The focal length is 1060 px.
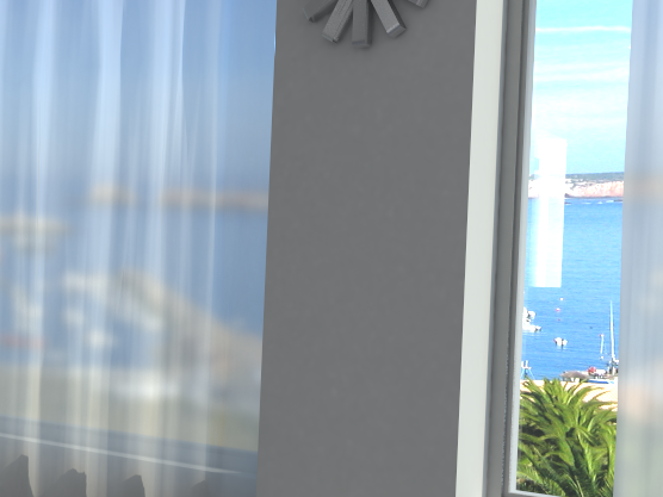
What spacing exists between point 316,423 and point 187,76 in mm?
1411

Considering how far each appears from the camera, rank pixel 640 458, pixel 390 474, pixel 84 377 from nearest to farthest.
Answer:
1. pixel 640 458
2. pixel 390 474
3. pixel 84 377

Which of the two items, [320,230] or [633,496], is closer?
[633,496]

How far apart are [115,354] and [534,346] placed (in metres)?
1.64

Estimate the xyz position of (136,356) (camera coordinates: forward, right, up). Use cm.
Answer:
(415, -77, -43)

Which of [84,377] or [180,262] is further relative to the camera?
[84,377]

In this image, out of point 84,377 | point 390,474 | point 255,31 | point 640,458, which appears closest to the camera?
point 640,458

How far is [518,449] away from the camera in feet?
11.6

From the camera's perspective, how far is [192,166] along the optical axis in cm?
402

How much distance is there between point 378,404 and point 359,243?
0.54 metres

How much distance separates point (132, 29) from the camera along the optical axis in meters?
4.19

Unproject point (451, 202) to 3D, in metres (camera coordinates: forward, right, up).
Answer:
(3.39, 0.37, 0.15)

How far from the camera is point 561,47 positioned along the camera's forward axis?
354 cm

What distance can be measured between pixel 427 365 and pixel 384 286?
0.97 ft

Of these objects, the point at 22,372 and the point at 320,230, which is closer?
the point at 320,230

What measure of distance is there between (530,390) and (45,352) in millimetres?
1989

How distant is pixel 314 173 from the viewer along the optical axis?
12.0 feet

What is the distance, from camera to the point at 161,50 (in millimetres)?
4160

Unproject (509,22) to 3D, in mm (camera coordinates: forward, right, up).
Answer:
(3603, 583, 746)

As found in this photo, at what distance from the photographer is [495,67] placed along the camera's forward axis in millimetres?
3532

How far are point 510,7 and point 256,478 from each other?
1.82 metres

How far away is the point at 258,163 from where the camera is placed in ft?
12.7

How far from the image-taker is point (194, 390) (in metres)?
3.99
